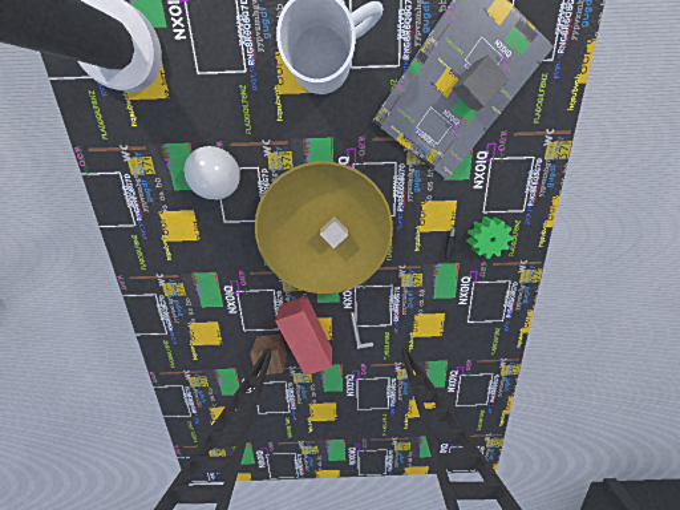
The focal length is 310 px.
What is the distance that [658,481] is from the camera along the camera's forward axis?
66.99 inches

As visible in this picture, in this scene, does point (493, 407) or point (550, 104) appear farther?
point (493, 407)

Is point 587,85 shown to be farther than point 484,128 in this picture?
Yes

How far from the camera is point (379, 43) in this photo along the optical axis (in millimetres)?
353

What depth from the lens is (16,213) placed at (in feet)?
3.641

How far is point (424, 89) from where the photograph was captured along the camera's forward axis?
36.2 cm

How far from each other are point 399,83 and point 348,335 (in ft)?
1.206

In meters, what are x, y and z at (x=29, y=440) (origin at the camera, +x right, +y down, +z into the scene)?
(-1.556, 0.930, 1.532)

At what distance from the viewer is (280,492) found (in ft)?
5.606

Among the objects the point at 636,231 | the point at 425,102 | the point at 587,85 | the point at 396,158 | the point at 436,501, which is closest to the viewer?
the point at 425,102

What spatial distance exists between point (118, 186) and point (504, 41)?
1.667ft

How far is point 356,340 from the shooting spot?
0.500m

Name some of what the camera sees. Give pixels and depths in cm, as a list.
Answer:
- hex key (356, 332): 49.3 cm
- plug (450, 245): 43.4 cm
- ball (211, 173): 34.5 cm
- mug (322, 40): 34.8 cm
- block (334, 233): 40.5 cm
- cube (480, 83): 32.9 cm

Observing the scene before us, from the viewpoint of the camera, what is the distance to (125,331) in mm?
1303

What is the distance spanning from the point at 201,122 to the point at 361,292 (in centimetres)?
31.8

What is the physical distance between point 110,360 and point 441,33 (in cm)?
168.3

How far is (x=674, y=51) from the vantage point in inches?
37.51

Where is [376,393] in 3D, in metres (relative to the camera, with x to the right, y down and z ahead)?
(0.066, 0.250, 0.549)
